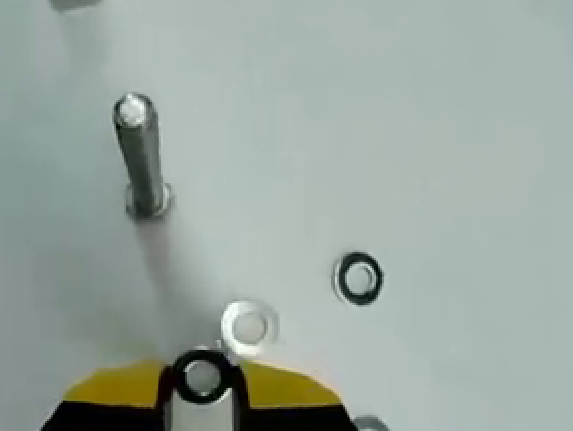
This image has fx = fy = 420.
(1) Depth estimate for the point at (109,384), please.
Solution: approximately 8.9 centimetres
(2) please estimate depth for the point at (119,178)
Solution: approximately 13.8 centimetres
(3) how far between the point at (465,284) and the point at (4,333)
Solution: approximately 17.5 centimetres
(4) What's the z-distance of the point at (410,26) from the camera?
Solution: approximately 19.7 centimetres
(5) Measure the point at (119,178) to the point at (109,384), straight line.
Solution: approximately 7.6 centimetres
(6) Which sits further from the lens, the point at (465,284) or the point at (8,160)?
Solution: the point at (465,284)
